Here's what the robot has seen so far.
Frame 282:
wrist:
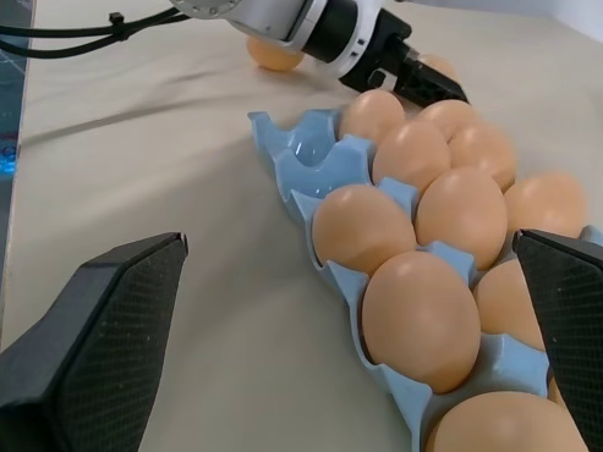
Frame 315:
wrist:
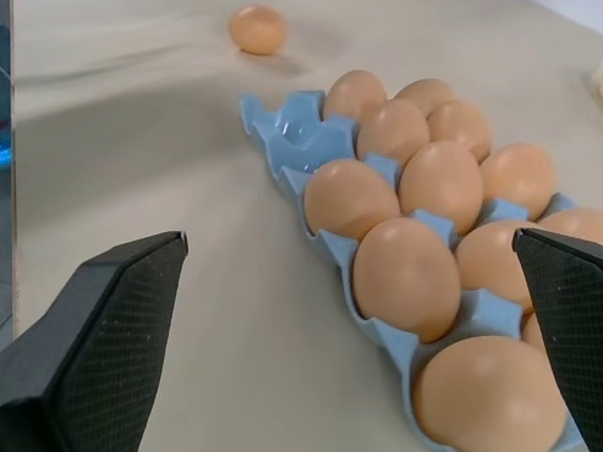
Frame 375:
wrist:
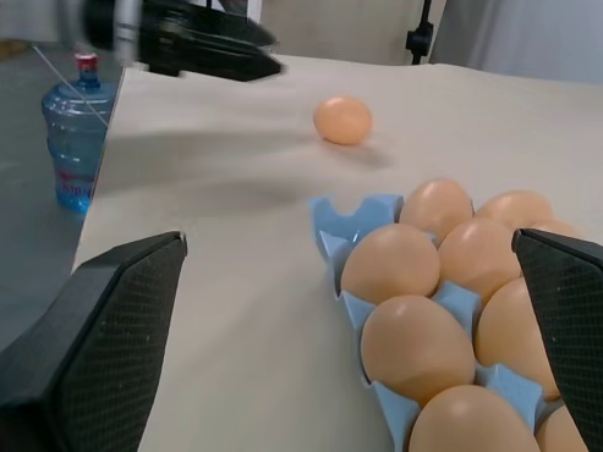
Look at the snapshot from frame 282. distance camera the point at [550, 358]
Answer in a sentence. The estimated depth of the point at [550, 358] from the camera is 8.9 cm.
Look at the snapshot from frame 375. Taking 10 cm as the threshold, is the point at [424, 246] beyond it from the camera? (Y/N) Y.
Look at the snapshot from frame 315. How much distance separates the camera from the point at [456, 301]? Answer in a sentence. In camera coordinates, the point at [456, 301] has a depth of 19.0 cm.
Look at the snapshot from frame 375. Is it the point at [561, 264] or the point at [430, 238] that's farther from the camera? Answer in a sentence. Checking the point at [561, 264] against the point at [430, 238], the farther from the camera turns out to be the point at [430, 238].
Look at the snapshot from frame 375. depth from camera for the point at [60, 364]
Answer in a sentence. The camera sees the point at [60, 364] at a depth of 6.0 cm.
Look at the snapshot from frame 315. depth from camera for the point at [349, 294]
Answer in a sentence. The estimated depth of the point at [349, 294] from the camera is 19.6 cm.
